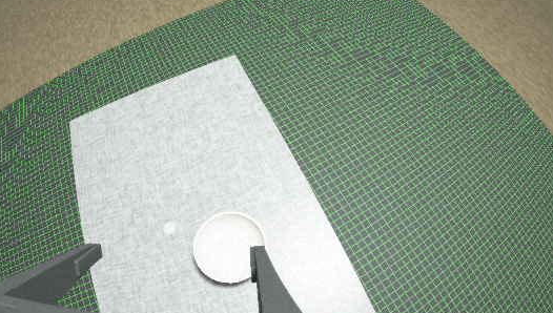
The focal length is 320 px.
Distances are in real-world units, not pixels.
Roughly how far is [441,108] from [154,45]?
58.7cm

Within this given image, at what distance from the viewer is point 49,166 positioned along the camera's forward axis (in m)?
0.49

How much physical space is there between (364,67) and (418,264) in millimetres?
362

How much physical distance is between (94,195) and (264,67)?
0.38m

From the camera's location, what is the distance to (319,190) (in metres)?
0.47

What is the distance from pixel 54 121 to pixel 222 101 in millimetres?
348

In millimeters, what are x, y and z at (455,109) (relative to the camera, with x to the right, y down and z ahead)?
(336, -83, 540)

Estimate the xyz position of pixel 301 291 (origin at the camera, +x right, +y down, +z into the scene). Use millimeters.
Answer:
(35, 176, 400)

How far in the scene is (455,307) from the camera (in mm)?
380

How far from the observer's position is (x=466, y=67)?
23.32 inches

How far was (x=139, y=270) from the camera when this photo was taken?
1.341 feet

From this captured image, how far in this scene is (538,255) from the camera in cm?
40.4

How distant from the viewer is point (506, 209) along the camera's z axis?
17.55 inches

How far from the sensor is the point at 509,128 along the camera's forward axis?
1.707 ft

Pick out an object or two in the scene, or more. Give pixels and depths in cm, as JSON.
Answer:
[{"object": "coin", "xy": [169, 228], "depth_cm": 43.8}, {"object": "bowl", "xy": [227, 246], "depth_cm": 42.6}]
